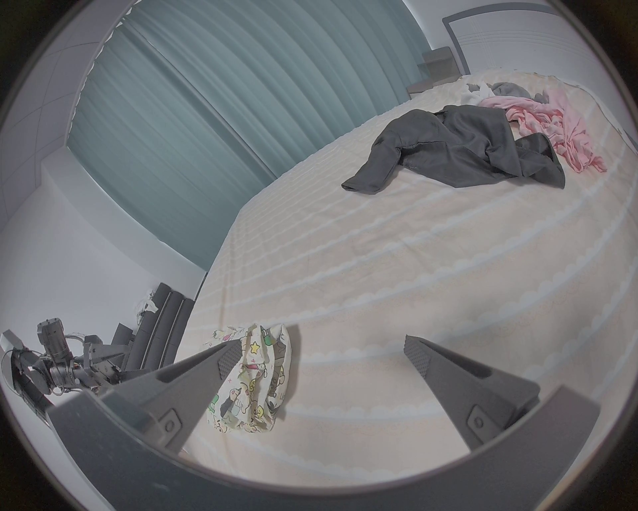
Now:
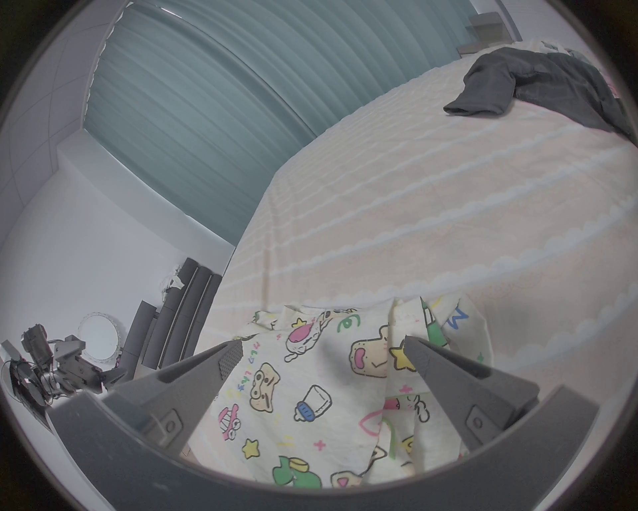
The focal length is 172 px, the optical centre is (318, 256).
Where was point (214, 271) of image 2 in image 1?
[186, 295]
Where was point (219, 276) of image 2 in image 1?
[191, 301]
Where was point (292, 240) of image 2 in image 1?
[239, 283]
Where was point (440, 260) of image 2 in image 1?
[294, 306]
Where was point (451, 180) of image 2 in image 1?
[318, 254]
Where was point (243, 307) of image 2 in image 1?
[208, 328]
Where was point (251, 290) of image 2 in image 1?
[213, 316]
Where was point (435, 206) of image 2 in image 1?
[303, 273]
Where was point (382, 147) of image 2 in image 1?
[301, 214]
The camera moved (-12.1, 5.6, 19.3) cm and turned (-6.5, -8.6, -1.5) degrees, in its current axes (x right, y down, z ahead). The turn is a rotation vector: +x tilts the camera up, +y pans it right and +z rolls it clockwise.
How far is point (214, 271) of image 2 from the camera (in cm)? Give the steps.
Match in image 1: (186, 295)
Lens distortion: too large to triangulate
Depth ≈ 183.1 cm
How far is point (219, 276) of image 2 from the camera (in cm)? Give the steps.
Match in image 1: (191, 301)
Lens distortion: too large to triangulate
Depth ≈ 185.0 cm
